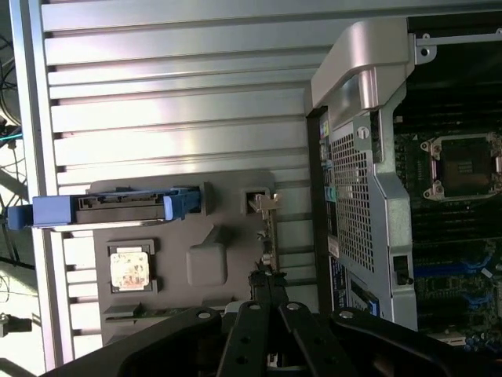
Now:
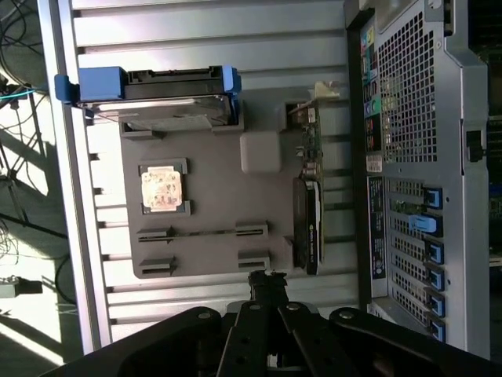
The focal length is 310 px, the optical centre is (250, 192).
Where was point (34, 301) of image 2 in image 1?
[23, 340]
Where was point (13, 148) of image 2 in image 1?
[9, 186]
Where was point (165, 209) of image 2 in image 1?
[132, 288]
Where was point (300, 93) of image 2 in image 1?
[262, 178]
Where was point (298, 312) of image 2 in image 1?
on the gripper
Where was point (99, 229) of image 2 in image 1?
[70, 305]
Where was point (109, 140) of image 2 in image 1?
hidden
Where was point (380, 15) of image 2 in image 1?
[332, 113]
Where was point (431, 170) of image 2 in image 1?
[371, 279]
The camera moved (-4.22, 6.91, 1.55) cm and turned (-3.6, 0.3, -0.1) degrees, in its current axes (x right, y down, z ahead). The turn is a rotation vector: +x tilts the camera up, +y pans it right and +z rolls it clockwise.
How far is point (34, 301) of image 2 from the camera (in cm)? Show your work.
Match in image 1: (23, 340)
Lens distortion: small
Corrected for the turn = (23, 340) rotated by (3.6, -0.3, 0.1) degrees = (27, 317)
Parallax in y = 317 - 301 = 16 px
Pixels from centre = 317 - 192 = 125 px
Depth = (focal length * move down - pixels from centre * move ahead) / parallax = (310 * 6.91 - 125 * 1.55) / 16 = (2142.1 - 193.75) / 16 = 1948.35 / 16 = 121.8 cm
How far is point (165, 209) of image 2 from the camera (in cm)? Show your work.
Match in image 1: (132, 288)
Lens distortion: small
Corrected for the turn = (132, 288) rotated by (3.6, -0.3, 0.1) degrees = (132, 267)
Parallax in y = 267 - 209 = 58 px
Pixels from centre = 267 - 192 = 75 px
Depth = (focal length * move down - pixels from centre * move ahead) / parallax = (310 * 6.91 - 75 * 1.55) / 58 = (2142.1 - 116.25) / 58 = 2025.85 / 58 = 34.9 cm
